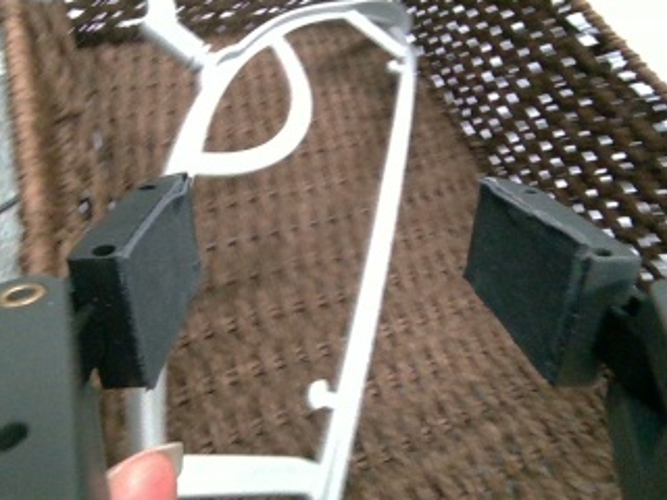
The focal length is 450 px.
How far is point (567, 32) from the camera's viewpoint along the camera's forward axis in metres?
0.245

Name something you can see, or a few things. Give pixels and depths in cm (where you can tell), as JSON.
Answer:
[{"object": "hanger", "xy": [384, 209]}, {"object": "basket wall", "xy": [597, 115], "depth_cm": 24.0}]

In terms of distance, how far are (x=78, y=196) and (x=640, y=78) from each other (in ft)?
0.824

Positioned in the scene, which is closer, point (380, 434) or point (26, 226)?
point (26, 226)

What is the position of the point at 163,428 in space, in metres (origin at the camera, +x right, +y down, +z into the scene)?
(-0.074, 0.078, 0.192)

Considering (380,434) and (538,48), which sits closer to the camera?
(380,434)

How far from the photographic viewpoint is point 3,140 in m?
0.977

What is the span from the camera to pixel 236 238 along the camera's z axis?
24.9 centimetres

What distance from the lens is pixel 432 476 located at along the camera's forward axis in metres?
0.210

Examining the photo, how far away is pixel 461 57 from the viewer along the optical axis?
0.321 m

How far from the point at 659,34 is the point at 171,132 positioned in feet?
1.791

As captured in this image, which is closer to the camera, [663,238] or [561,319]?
[561,319]

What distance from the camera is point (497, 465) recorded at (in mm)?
221

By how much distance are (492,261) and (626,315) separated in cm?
3.2

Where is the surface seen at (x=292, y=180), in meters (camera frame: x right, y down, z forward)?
(-0.026, -0.043, 0.279)

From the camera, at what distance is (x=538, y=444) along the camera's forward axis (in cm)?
23.1

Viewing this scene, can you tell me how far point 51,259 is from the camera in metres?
0.116

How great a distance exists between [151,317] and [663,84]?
23.9cm
